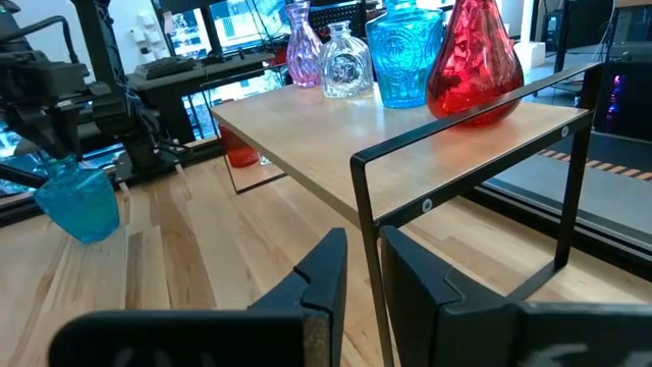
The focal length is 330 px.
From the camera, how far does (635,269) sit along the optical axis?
0.282m

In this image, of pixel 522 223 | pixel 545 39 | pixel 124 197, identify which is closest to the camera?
pixel 522 223

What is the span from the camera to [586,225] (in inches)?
12.53

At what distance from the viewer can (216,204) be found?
1.745ft

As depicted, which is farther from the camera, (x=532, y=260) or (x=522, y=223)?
(x=522, y=223)

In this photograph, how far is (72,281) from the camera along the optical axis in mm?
408

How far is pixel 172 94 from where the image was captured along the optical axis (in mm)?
1018

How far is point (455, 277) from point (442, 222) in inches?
13.38

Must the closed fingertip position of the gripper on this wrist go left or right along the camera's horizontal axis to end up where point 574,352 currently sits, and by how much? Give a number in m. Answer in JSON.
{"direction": "right", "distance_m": 0.016}

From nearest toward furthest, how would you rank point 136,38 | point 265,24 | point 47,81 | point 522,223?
1. point 522,223
2. point 47,81
3. point 136,38
4. point 265,24

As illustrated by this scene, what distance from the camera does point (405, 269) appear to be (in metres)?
0.077

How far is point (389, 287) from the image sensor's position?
0.090 metres

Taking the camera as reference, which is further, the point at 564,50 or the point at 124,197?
the point at 564,50

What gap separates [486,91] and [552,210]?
0.649 ft

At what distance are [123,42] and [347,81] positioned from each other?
3002mm

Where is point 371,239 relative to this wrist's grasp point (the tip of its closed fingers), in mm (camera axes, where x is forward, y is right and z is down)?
(58, 9, 9)

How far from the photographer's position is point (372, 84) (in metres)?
0.415

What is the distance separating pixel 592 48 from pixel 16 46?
4335 millimetres

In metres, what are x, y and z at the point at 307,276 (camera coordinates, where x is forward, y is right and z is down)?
(0.070, -0.005, 0.020)

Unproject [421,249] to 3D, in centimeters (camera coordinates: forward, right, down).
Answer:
(8.6, 2.3, 1.7)

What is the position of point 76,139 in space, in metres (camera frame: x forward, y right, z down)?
(0.469, -0.367, -0.064)

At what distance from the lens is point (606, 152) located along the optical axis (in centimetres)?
204.8

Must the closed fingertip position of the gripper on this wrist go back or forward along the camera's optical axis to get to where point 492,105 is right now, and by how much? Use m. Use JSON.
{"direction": "forward", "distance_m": 0.081}

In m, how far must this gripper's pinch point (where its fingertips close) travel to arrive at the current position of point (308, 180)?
0.117

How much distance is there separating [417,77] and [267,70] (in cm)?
95.6

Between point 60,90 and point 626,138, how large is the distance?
290.1 centimetres

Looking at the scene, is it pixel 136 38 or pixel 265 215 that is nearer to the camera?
pixel 265 215
